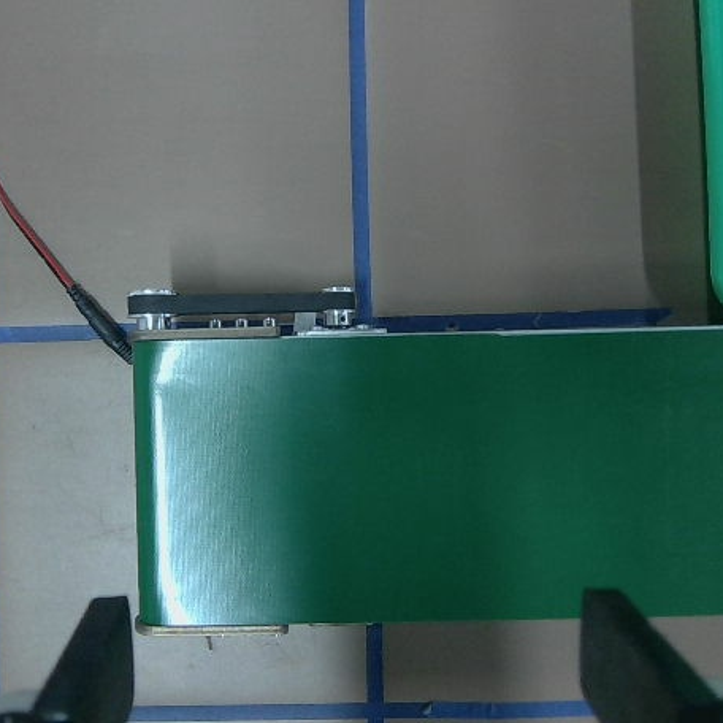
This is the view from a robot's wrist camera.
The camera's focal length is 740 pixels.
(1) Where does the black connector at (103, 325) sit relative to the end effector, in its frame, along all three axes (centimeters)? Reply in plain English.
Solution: The displacement from the fingertips to the black connector at (103, 325) in the end-effector frame is 13.1 cm left, 3.6 cm up and 29.7 cm forward.
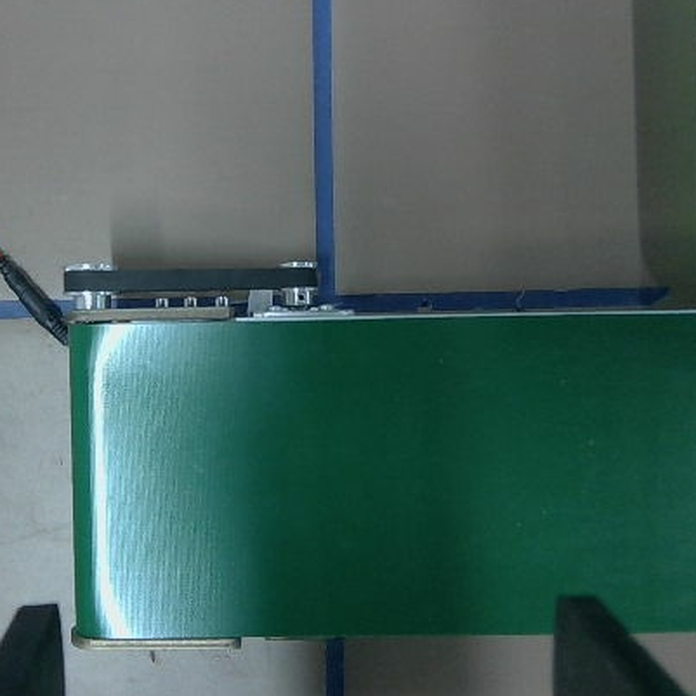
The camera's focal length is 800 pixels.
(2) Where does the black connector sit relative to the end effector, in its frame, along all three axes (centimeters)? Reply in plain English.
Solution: The displacement from the fingertips to the black connector in the end-effector frame is 12.5 cm left, 3.9 cm up and 28.8 cm forward.
